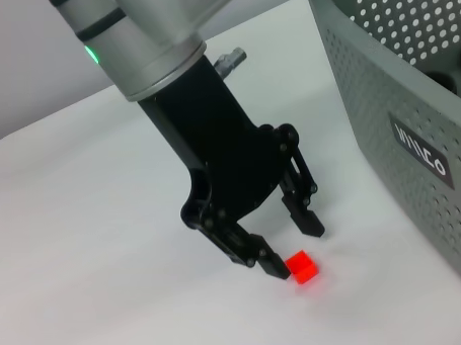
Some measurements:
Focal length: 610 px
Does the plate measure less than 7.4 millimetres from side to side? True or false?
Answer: Not in frame
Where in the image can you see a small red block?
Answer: (301, 267)
